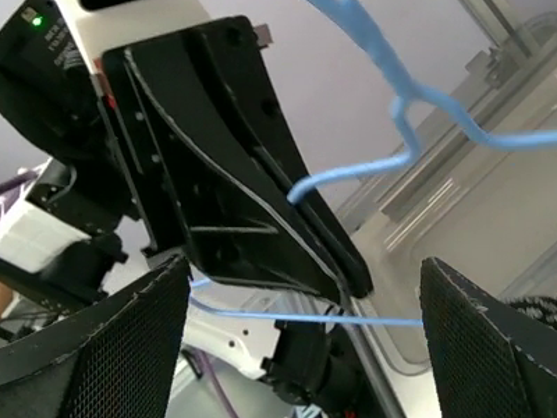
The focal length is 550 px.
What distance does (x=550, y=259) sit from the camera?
0.487m

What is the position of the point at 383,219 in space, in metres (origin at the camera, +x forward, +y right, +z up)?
(0.824, 0.161, -0.016)

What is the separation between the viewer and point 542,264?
0.488 m

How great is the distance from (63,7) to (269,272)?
13.2 cm

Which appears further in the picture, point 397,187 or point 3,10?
point 397,187

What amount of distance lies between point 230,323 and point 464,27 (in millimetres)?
534

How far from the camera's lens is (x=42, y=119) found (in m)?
0.276

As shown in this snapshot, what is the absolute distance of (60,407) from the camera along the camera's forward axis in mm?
76

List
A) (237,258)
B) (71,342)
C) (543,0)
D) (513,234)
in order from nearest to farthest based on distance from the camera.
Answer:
(71,342) < (237,258) < (513,234) < (543,0)

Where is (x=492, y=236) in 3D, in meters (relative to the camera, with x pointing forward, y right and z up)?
(0.652, 0.262, -0.033)

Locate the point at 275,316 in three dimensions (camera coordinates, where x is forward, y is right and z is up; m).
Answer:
(0.598, -0.003, -0.117)

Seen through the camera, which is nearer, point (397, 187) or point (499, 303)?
point (499, 303)

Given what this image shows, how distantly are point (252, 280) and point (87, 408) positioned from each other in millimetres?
134

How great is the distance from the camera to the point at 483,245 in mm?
653

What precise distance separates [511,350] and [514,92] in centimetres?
74.0

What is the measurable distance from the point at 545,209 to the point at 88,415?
2.075ft

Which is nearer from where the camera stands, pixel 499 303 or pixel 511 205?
pixel 499 303

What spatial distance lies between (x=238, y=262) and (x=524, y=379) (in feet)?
0.525

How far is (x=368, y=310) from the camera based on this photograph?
730 millimetres

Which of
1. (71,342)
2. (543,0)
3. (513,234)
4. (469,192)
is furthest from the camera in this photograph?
(543,0)

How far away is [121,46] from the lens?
209 mm

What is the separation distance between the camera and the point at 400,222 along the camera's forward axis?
0.794 m

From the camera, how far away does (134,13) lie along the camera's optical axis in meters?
0.221
